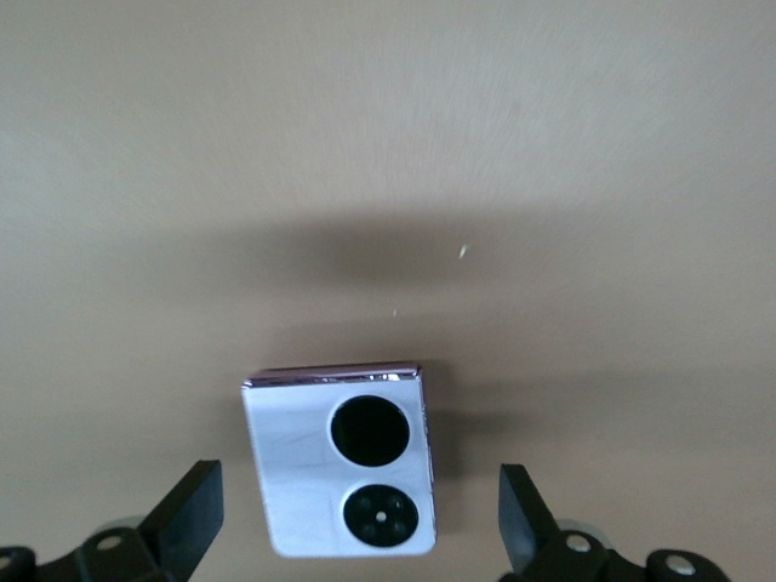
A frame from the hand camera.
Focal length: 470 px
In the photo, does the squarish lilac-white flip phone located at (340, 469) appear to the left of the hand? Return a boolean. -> true
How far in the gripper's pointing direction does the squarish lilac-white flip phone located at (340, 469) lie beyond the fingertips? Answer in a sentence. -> It's 30 millimeters.
